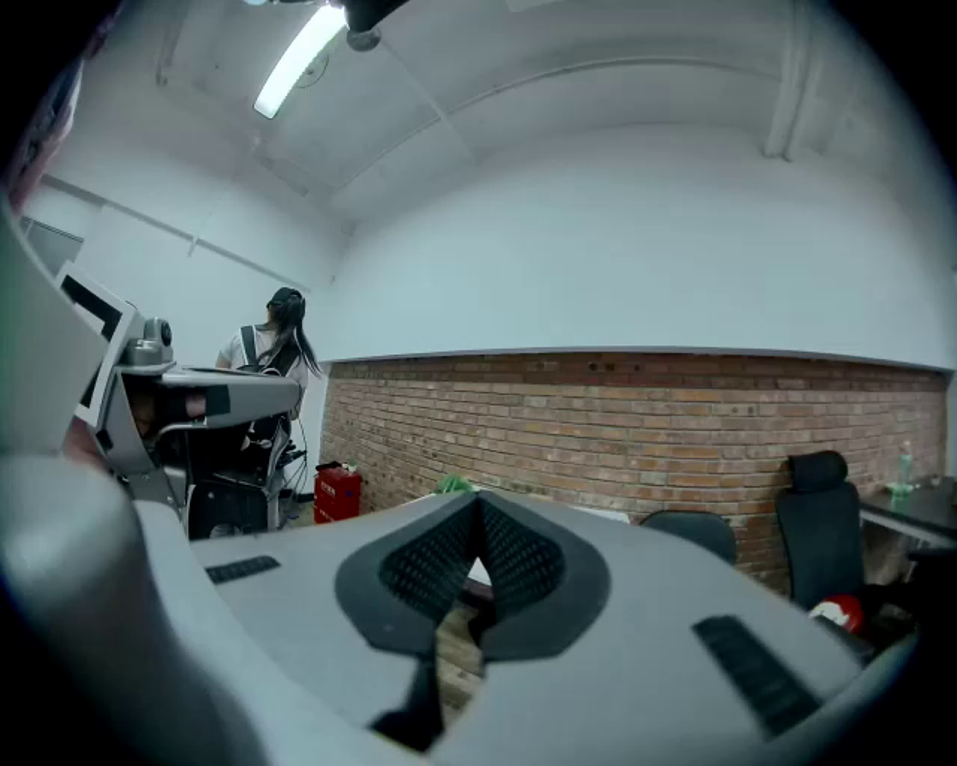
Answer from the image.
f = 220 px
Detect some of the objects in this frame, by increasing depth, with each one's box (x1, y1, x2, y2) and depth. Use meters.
1. green plant: [435, 474, 473, 494], 0.920 m
2. red toolbox: [314, 465, 362, 524], 1.346 m

